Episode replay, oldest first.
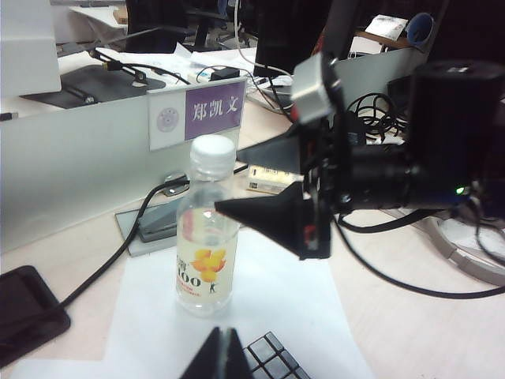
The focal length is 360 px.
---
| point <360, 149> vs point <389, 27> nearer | Point <360, 149> |
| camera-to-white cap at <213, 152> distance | 307 millimetres |
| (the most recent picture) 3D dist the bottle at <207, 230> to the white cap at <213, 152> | 78 millimetres |
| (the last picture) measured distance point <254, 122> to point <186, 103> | 351 millimetres |
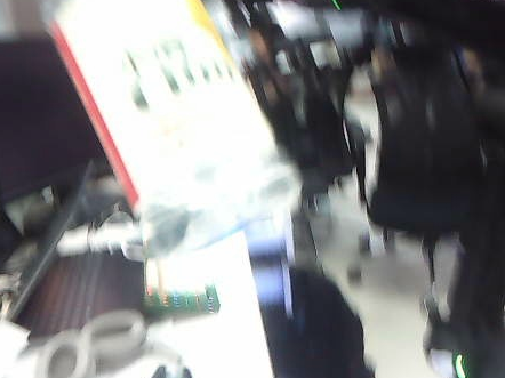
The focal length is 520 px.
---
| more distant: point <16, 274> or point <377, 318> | Point <377, 318> |
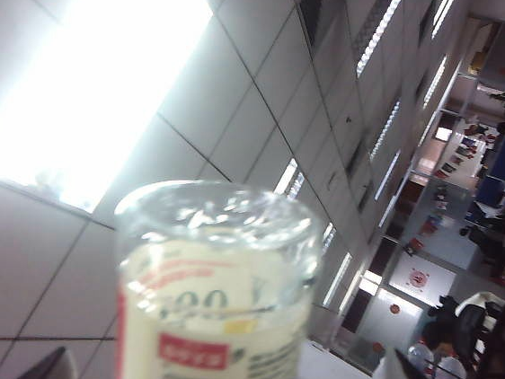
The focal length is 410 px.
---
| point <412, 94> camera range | 5321 millimetres |
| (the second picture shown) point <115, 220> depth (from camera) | 1276 millimetres |
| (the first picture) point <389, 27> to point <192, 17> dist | 1303 millimetres |
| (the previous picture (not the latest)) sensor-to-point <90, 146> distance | 1341 millimetres |
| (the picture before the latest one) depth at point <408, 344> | 2287 millimetres |
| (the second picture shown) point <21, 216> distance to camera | 1303 millimetres |
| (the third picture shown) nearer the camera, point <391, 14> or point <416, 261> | Point <391, 14> |
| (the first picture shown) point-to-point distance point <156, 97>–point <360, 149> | 297 millimetres |
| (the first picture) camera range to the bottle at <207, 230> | 339 millimetres |
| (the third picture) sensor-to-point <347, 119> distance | 3960 millimetres |
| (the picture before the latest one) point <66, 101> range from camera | 1261 millimetres |
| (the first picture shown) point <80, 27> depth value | 3252 millimetres |
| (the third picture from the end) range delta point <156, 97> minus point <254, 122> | -378 millimetres |
